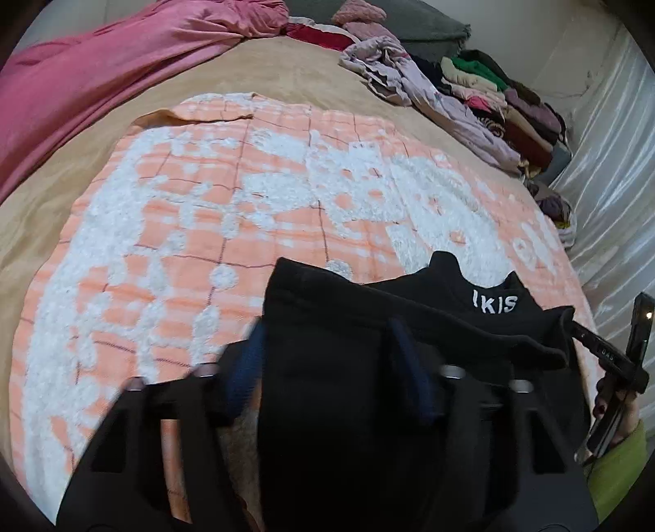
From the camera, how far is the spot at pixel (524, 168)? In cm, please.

125.3 cm.

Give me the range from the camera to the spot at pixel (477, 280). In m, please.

0.243 m.

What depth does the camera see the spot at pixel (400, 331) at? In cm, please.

10.8 cm.

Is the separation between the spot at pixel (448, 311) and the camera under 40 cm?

Yes.

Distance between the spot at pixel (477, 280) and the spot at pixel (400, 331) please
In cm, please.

18.9 cm.

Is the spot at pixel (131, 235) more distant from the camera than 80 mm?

Yes.

